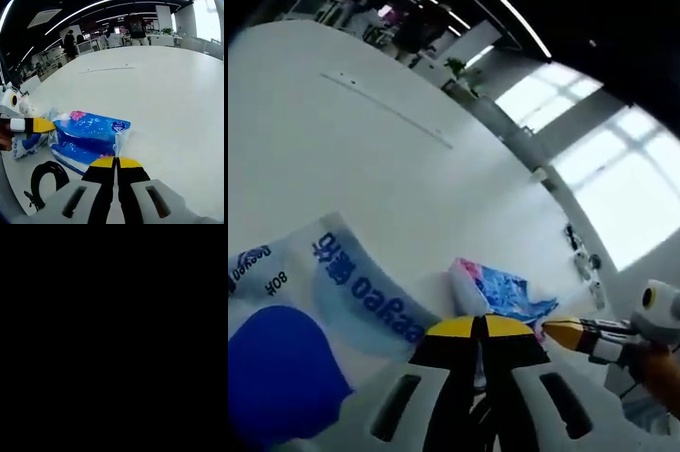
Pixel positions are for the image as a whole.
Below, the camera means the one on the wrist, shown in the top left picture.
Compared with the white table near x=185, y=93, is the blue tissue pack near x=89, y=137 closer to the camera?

yes

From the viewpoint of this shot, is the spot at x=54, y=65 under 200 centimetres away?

no

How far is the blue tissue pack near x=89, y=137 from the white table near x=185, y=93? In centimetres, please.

About 24.0 centimetres, straight-line.

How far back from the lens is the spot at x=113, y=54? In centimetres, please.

Its depth is about 60.3 centimetres.

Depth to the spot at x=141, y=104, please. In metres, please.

Roughly 0.204 metres from the viewpoint.

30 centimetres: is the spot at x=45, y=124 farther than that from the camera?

no

